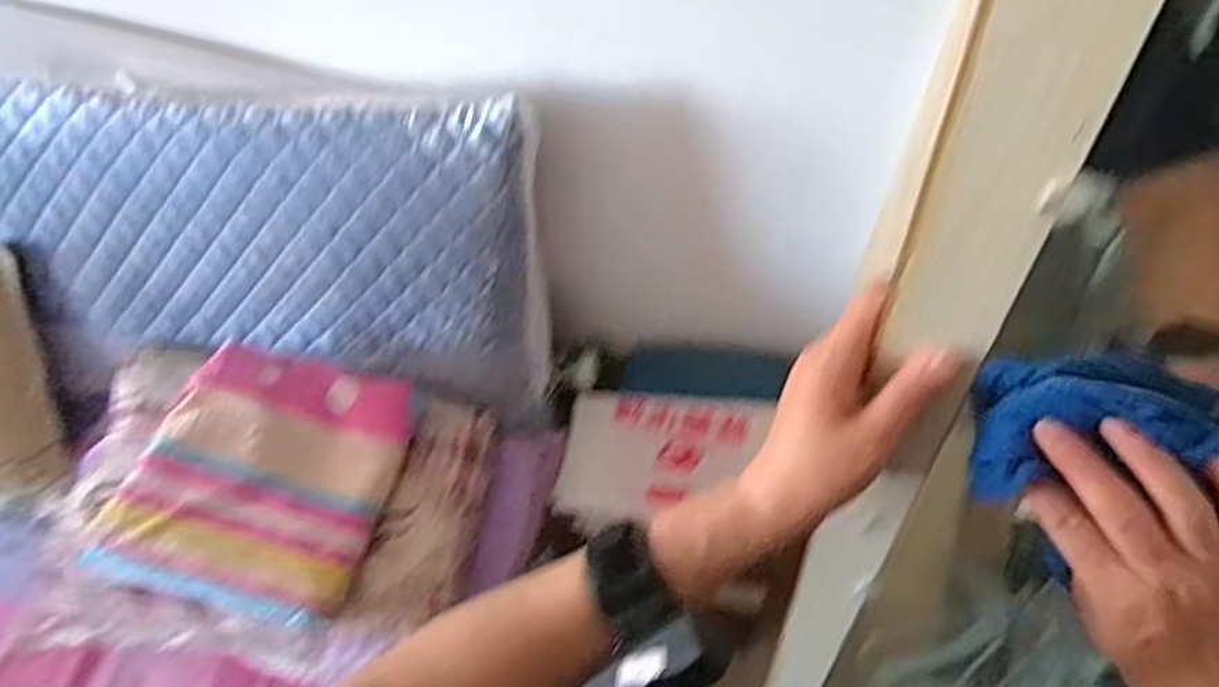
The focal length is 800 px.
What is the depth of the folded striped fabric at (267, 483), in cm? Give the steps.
Endpoints: (116, 487), (367, 551)
True size ≈ 30.6 cm
Size in pixels = √((367 − 116)² + (551 − 487)²) = 259 px
Distance = focal length × true size ÷ size in pixels = 800 × 30.6 ÷ 259 = 94.5 cm
